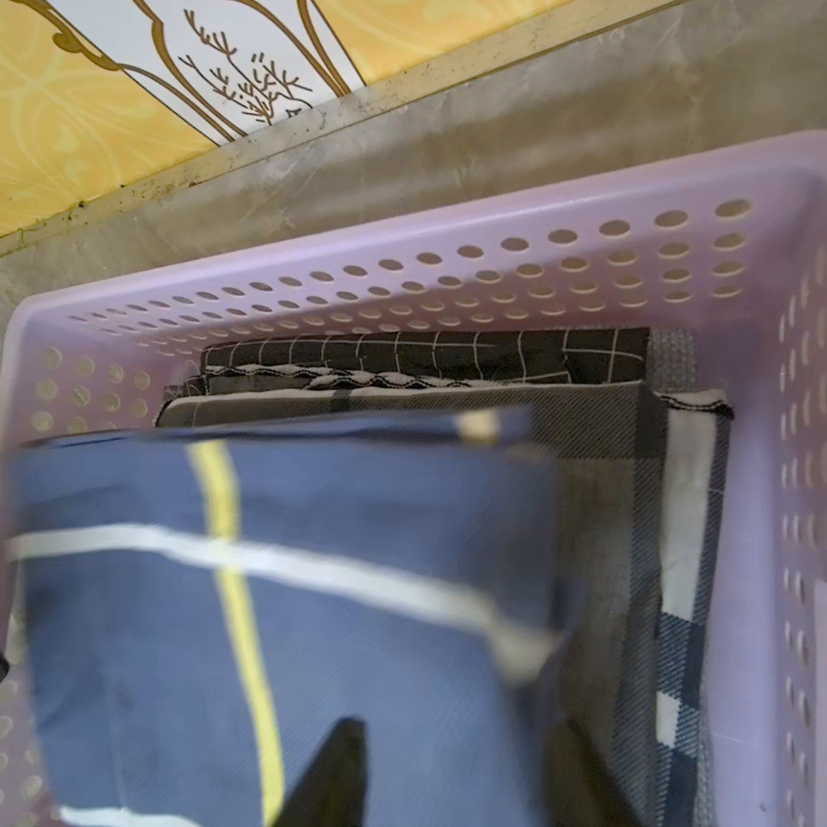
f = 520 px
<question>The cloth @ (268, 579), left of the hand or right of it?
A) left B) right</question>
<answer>A)</answer>
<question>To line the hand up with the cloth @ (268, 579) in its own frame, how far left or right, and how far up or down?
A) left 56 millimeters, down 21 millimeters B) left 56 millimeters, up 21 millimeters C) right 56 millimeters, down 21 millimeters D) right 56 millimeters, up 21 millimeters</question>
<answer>A)</answer>
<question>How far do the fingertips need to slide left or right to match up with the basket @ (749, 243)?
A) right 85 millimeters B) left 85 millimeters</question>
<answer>A)</answer>
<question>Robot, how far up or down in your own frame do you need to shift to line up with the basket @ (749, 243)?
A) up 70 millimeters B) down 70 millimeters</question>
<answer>A)</answer>
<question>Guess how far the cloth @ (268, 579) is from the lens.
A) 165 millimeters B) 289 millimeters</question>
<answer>A)</answer>
